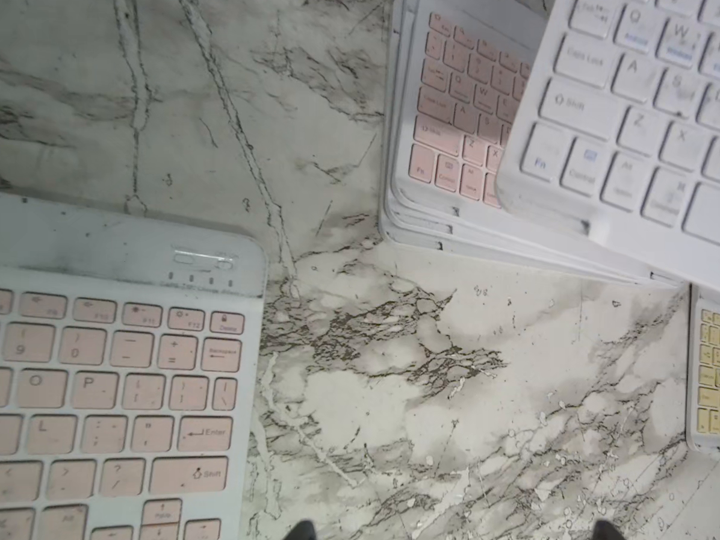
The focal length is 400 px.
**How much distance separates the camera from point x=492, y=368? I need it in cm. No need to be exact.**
24

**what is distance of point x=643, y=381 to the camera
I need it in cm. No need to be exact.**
27

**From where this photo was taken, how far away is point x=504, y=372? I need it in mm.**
243

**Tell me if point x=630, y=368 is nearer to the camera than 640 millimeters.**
Yes.

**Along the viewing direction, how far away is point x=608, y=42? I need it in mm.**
146

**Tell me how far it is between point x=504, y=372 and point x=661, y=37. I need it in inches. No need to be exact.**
7

